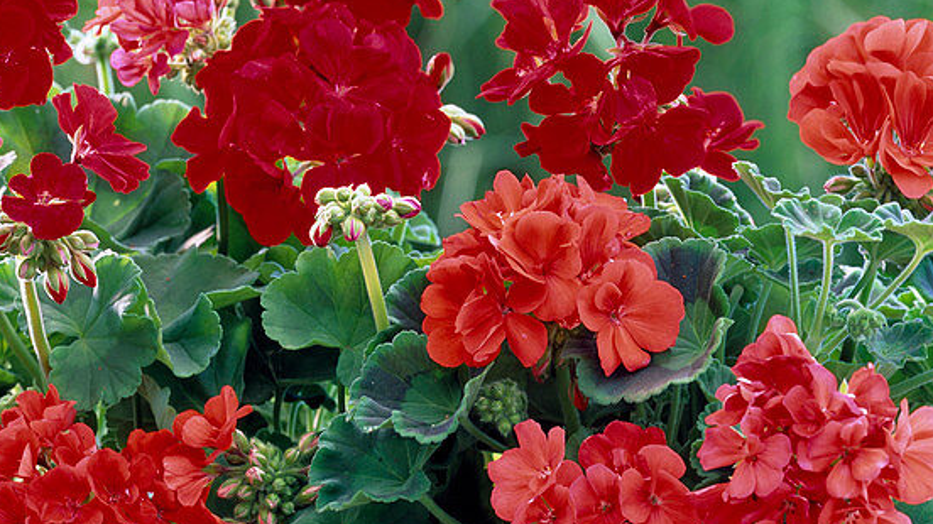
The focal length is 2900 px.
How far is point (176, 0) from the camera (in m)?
1.26
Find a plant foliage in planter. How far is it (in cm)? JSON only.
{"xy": [345, 386], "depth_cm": 122.6}
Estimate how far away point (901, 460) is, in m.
1.06
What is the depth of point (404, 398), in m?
1.18
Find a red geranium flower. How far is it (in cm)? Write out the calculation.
Location: (311, 117)
Opposite edges: (181, 146), (435, 83)
Apparent span = √((435 - 181)² + (146 - 83)²) = 262 px
True span ≈ 10.5 cm
Distance = focal length · true span / apparent span = 2900 · 10.5 / 262 = 116.2 cm
